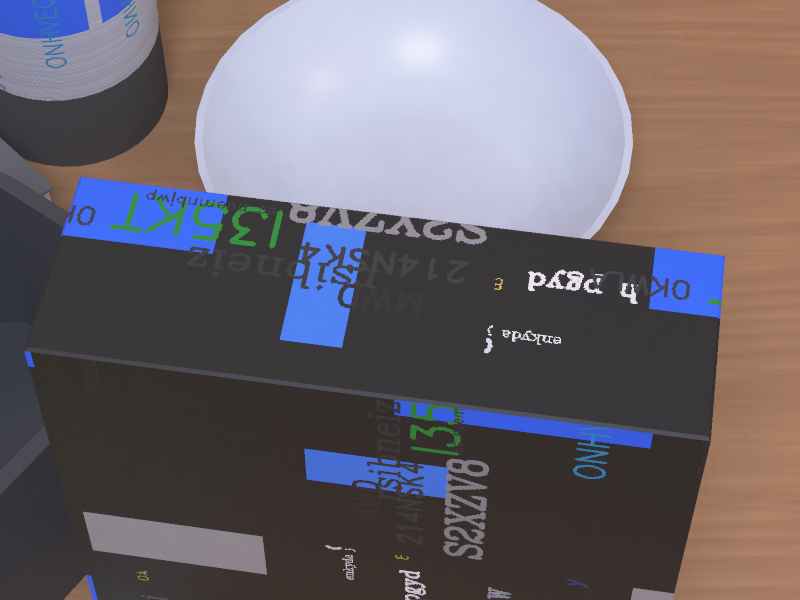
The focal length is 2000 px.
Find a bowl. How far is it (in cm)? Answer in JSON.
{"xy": [420, 114], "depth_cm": 80.9}
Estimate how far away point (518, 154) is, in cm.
79.6
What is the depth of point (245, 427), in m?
0.511
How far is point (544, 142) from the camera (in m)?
0.793
